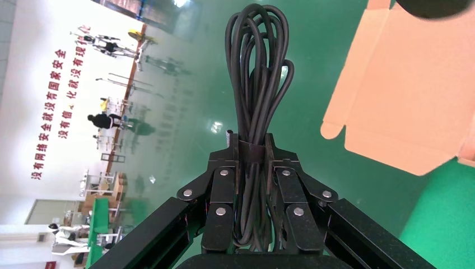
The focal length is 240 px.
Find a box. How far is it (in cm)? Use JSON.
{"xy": [403, 101], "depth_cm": 42.3}
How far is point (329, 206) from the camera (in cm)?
10.3
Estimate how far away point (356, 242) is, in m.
0.090
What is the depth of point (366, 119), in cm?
47.8
